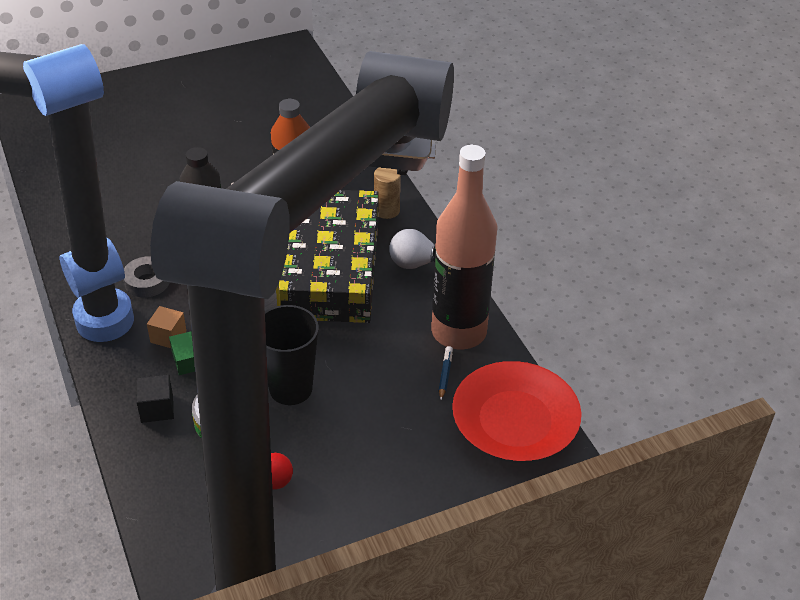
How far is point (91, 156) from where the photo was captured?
129.5cm

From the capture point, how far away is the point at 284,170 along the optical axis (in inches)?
33.32

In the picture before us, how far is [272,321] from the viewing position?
1.428 meters

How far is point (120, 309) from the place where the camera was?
4.999 feet

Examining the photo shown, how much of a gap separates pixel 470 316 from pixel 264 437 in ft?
2.018

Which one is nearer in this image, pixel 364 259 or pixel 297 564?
pixel 297 564

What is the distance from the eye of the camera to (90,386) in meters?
1.473

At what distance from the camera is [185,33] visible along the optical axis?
1994mm

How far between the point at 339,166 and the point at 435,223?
2.701ft

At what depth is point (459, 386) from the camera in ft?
4.771

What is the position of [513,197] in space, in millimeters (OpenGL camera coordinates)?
(300, 271, -3021)

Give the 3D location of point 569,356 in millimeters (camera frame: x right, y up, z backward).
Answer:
(389, -130, -2620)

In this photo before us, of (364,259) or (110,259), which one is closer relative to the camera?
(110,259)

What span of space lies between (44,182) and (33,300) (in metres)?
1.026

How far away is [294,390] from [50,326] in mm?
1055

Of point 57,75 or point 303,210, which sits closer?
point 303,210

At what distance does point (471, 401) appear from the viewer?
145.1cm
